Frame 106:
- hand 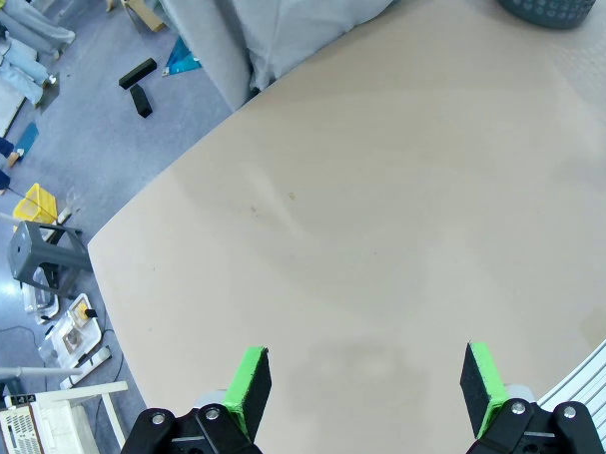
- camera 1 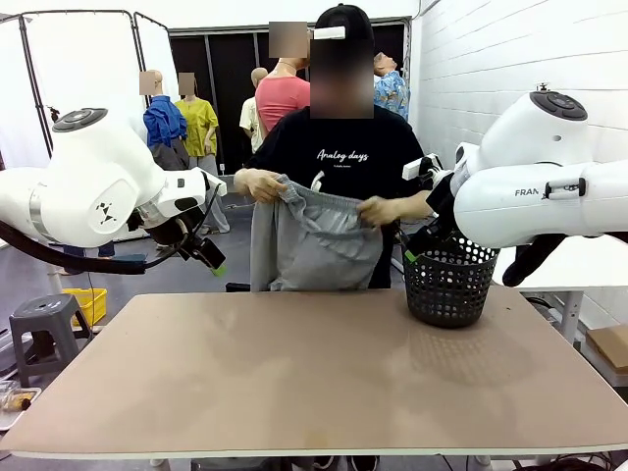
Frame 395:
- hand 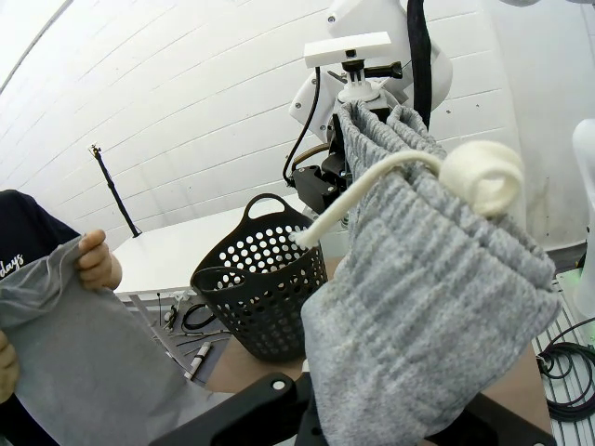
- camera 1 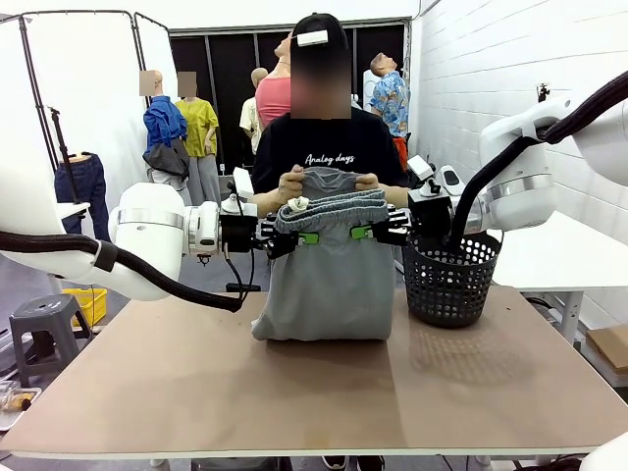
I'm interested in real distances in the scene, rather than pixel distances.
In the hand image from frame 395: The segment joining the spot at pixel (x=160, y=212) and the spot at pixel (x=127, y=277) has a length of 3.5 ft.
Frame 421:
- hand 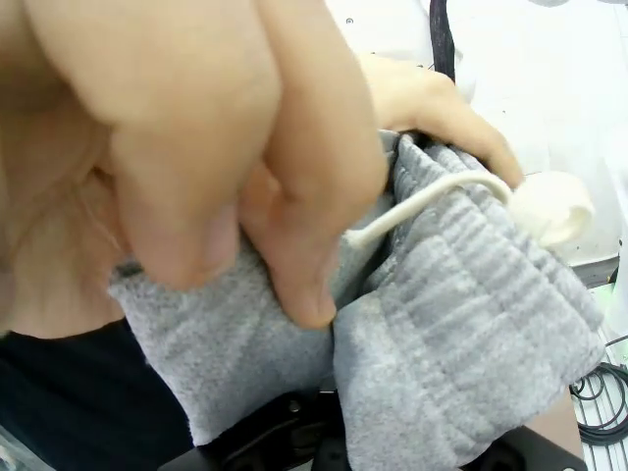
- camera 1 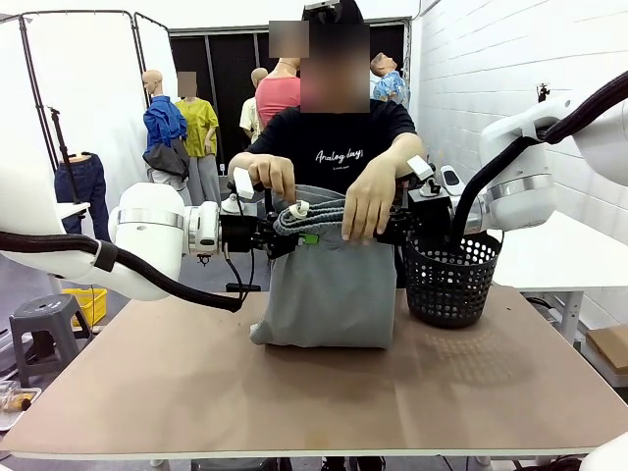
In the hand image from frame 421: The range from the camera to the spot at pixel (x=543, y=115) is 4.5 ft.
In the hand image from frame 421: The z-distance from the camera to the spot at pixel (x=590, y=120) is 4.2 ft.
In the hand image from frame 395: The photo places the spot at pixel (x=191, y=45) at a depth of 5.3 ft.
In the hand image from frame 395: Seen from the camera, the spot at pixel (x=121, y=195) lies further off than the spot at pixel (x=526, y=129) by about 3.0 ft.
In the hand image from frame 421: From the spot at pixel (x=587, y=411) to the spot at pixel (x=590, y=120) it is 5.0 ft.
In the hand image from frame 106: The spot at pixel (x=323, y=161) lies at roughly 1.6 ft from the camera.
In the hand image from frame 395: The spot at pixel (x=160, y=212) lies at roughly 7.3 ft from the camera.
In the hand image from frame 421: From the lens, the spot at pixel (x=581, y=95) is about 4.1 ft away.
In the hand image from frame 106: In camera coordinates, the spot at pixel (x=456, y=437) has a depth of 1.1 ft.
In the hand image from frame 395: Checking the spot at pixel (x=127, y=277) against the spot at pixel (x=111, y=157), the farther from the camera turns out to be the spot at pixel (x=111, y=157).
